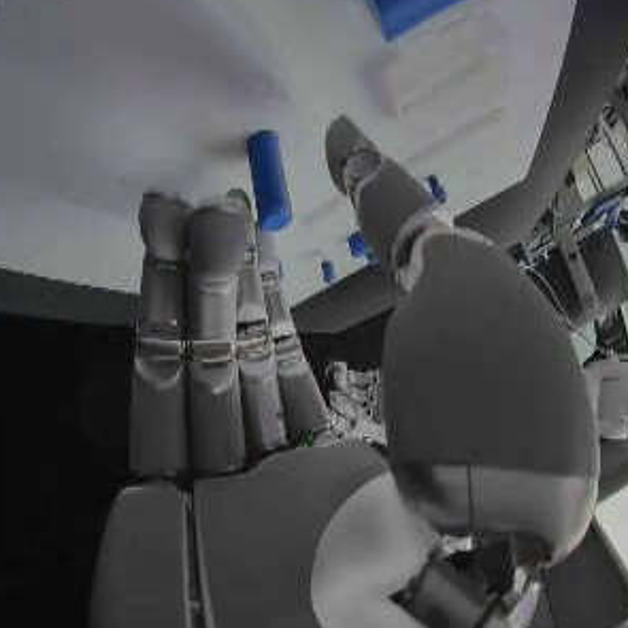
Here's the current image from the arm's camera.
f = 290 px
1. which of the spot at pixel 409,39 and the spot at pixel 573,288 does the camera see from farther away
A) the spot at pixel 573,288 B) the spot at pixel 409,39
A)
2. Which is closest to the camera between the spot at pixel 213,458 and the spot at pixel 386,145?
A) the spot at pixel 213,458 B) the spot at pixel 386,145
A)
3. What distance separates the spot at pixel 418,37 from the camera?
A) 10.2 cm B) 18.8 cm
A)
